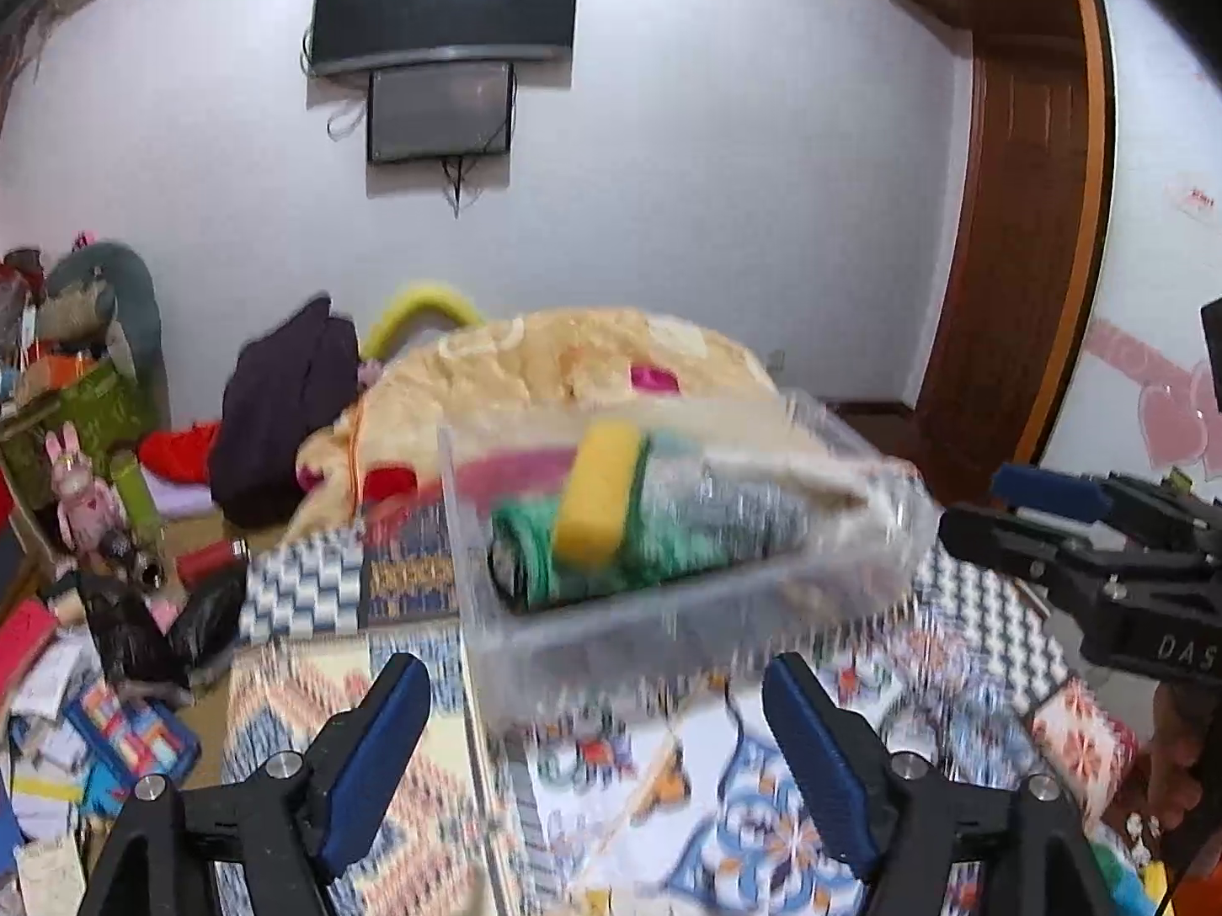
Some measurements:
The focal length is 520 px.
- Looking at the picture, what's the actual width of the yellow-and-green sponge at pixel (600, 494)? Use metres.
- 0.027 m
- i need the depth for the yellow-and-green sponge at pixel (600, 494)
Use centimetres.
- 20.2 cm
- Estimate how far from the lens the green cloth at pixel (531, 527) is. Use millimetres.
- 215 mm
